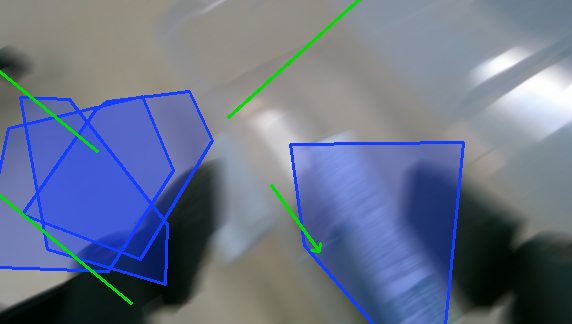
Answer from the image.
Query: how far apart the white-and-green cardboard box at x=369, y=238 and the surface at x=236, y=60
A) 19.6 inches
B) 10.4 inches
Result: B
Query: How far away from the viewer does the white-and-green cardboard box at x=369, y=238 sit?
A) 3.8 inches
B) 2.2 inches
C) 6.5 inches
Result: C
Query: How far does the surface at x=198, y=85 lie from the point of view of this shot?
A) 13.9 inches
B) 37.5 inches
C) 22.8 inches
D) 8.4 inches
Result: D
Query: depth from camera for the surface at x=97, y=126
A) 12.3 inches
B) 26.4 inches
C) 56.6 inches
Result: A
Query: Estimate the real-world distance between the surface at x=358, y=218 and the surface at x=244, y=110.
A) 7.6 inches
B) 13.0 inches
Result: A
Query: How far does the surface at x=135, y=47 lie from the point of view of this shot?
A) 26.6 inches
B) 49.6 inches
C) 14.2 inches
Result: C
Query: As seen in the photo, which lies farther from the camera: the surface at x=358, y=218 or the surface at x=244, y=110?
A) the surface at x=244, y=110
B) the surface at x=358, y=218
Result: A
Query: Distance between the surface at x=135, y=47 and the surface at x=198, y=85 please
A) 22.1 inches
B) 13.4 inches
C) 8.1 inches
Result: C
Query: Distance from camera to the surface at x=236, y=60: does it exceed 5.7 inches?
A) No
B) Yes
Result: B
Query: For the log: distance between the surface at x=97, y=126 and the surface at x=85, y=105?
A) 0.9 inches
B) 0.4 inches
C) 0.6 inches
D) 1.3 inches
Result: D
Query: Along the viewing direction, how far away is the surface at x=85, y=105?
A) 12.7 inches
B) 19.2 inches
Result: A
